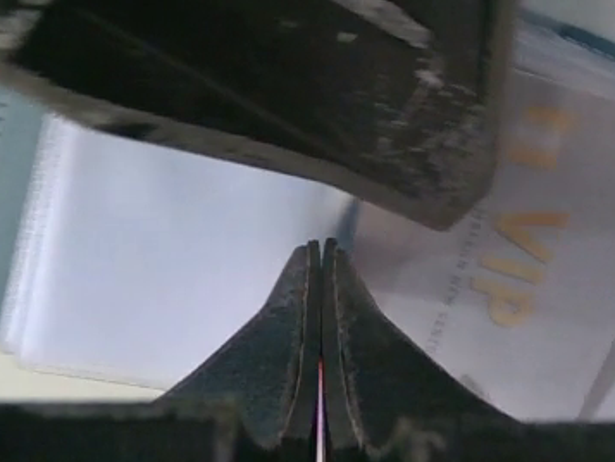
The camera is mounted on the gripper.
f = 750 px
Please report the distance between the lens and pixel (479,195).
A) 113 mm
B) 71 mm
A

Please report the distance between the lens and pixel (283,178).
A) 150 mm
B) 76 mm
A

Please report the distance between the lens and pixel (417,293).
A) 162 mm
B) 76 mm
A

Please report the distance between the lens and pixel (81,214).
A) 152 mm
B) 72 mm
A

